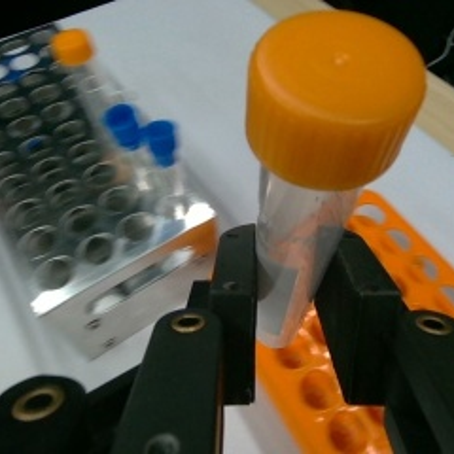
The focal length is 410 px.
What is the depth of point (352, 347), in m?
0.076
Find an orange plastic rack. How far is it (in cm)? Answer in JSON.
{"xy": [333, 426], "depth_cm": 19.1}
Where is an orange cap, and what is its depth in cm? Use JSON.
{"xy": [70, 44], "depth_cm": 22.6}
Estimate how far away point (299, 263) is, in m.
0.073
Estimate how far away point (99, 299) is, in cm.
22.7
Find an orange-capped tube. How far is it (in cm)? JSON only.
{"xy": [335, 87], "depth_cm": 4.1}
